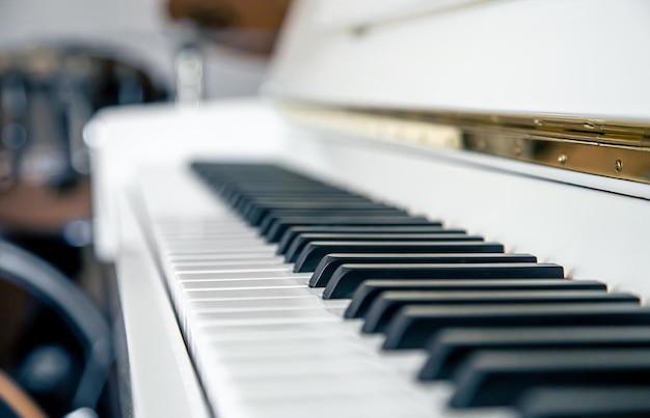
Operator: How far back from the lens is the white piano key at (265, 304)?
Robot: roughly 44.5 centimetres
Operator: Between the surface at (575, 6) and the black piano key at (476, 299), what's closest to the camera?
Robot: the black piano key at (476, 299)
Operator: What's the distance between the black piano key at (476, 299) and the white piano key at (265, 304)?
Robot: roughly 7.6 centimetres
Operator: what depth is the surface at (487, 26) at
Robot: roughly 57.4 centimetres
Operator: How far is the surface at (523, 350) located from the surface at (487, 26)?
Robot: roughly 24.6 centimetres
Operator: please estimate depth for the surface at (525, 46)
Robot: roughly 52.5 centimetres
Operator: Depth reading at the surface at (523, 350)?
Robot: roughly 35.9 centimetres
Operator: Using depth, how far is the surface at (575, 6) from the surface at (525, 46)?
Robot: roughly 4.4 centimetres
